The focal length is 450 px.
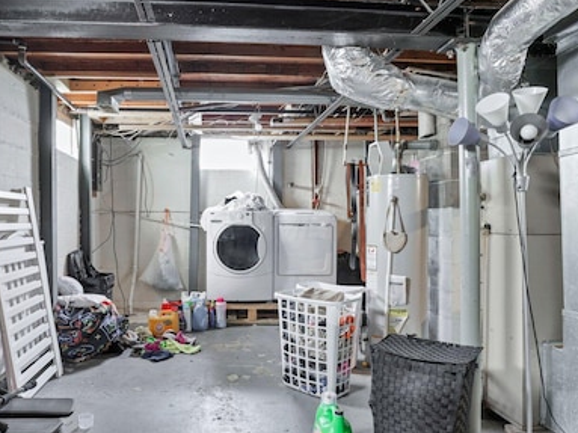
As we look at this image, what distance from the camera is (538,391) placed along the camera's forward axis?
7.56 feet

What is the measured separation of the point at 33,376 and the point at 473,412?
250 cm

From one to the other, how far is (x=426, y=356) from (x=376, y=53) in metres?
1.77

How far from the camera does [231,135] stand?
16.7ft

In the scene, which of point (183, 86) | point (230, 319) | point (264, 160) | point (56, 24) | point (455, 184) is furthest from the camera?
point (264, 160)

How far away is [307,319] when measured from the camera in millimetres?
2704

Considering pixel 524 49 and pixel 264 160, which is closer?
pixel 524 49

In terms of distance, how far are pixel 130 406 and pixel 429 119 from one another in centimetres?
288

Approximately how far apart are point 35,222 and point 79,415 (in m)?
1.51

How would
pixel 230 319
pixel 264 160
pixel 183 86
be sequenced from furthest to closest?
pixel 264 160 → pixel 230 319 → pixel 183 86

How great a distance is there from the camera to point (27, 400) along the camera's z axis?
196cm

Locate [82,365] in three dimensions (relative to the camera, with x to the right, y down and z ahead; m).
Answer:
(-1.53, 1.11, 3.19)

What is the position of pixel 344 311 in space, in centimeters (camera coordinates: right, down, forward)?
(33, 59, 280)

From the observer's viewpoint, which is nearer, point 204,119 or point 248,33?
point 248,33

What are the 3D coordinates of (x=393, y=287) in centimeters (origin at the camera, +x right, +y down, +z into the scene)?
(71, 49, 319)

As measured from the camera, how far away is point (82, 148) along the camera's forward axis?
4.57 m

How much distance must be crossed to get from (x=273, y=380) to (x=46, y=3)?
2523mm

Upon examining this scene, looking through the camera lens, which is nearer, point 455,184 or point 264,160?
point 455,184

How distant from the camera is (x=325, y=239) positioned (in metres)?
4.71

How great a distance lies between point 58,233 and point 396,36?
3.16 metres

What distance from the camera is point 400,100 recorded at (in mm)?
2719

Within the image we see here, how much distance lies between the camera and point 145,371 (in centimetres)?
308

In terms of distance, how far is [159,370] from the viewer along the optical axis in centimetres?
312
